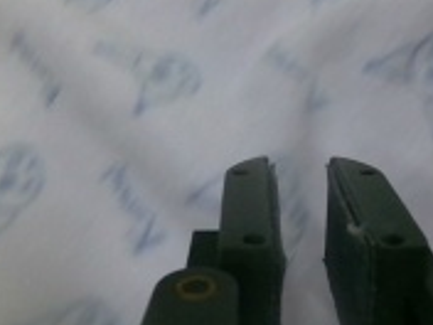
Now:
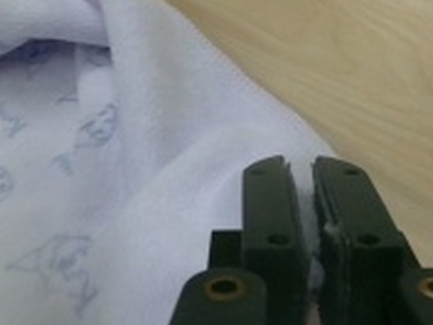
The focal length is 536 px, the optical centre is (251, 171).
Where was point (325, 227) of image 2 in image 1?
on the gripper
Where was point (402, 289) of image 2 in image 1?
on the gripper
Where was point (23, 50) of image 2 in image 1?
out of view
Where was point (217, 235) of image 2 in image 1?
on the gripper
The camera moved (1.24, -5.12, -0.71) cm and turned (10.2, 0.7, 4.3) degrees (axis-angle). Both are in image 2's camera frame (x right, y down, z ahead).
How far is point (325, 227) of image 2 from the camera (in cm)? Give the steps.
In image 1: it moves with the camera, so can't triangulate
Depth by eye ≈ 9.1 cm
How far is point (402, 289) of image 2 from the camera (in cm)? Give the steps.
In image 1: it moves with the camera, so can't triangulate
Depth by eye ≈ 7.2 cm
